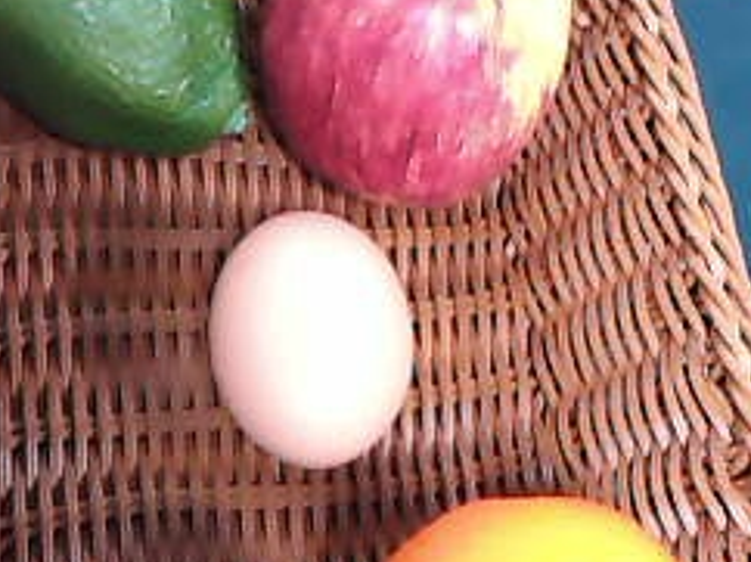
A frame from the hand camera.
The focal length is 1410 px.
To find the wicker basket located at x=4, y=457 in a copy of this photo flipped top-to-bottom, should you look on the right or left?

left

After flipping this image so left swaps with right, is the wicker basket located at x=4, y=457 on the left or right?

right

